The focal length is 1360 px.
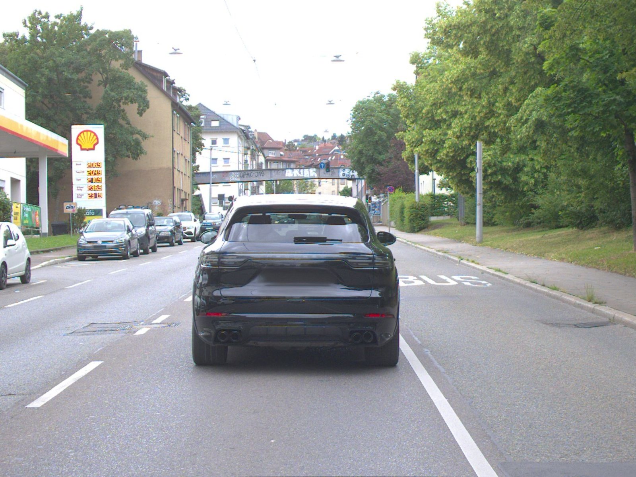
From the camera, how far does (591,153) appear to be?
37860 millimetres

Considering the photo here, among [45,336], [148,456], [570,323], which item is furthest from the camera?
[570,323]

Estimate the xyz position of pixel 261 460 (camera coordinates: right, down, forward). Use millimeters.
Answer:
(-348, 1351, 8362)

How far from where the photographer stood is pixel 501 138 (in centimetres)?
4668

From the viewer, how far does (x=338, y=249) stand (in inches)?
470

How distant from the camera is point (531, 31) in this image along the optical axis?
37.5 m

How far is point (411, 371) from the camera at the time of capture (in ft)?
42.0

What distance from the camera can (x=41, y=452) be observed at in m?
8.56

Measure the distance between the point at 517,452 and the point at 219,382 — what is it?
155 inches

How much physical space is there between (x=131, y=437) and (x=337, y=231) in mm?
3675

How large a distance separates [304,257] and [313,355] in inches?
40.1

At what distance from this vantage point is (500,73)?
47.1 meters

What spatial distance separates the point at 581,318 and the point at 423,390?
8.17m

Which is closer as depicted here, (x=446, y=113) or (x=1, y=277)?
(x=1, y=277)

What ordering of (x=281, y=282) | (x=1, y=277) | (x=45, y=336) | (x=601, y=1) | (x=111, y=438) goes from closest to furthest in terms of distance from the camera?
(x=111, y=438), (x=281, y=282), (x=45, y=336), (x=601, y=1), (x=1, y=277)

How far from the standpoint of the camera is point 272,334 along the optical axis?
11.9 metres

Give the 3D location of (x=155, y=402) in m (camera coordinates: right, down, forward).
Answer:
(-1.30, 1.30, 10.93)

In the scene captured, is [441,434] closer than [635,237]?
Yes

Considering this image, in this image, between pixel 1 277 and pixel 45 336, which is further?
pixel 1 277

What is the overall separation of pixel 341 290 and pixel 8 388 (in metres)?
2.98

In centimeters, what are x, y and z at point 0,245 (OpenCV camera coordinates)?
(-682, 15, 2934)

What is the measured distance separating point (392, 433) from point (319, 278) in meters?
2.71

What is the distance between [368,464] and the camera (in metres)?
8.26
